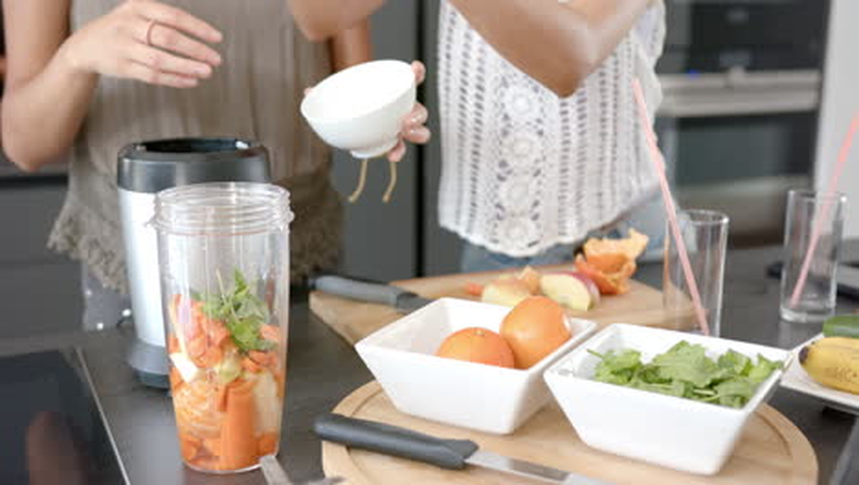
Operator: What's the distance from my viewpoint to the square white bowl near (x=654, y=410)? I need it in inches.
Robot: 40.6 inches.
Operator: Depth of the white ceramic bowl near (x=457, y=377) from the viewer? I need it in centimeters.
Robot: 109.2 centimeters.
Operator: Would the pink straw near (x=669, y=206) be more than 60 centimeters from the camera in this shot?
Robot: Yes.
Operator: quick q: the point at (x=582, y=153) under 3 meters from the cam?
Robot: Yes.
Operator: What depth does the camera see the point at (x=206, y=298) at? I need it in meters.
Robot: 1.079 meters.
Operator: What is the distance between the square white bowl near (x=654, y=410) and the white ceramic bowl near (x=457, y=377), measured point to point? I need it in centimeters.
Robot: 15.7 centimeters.
